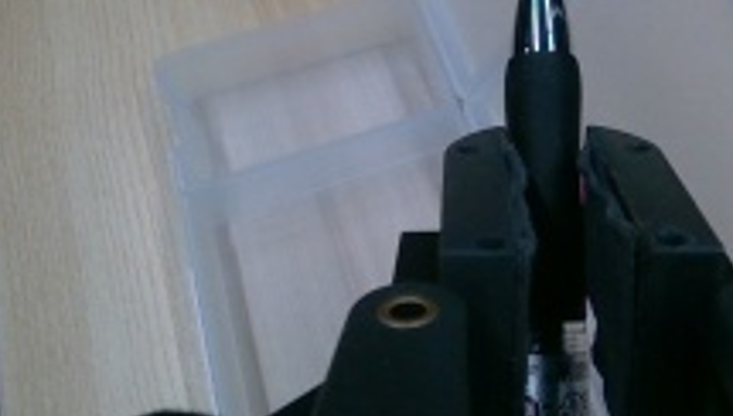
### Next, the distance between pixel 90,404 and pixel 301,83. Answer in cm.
9.7 centimetres

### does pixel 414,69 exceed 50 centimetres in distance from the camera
No

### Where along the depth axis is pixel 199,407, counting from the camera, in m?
0.180 metres

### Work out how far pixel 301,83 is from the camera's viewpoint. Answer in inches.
8.5 inches

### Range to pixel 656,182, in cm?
8.3 centimetres

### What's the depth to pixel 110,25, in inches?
9.3 inches

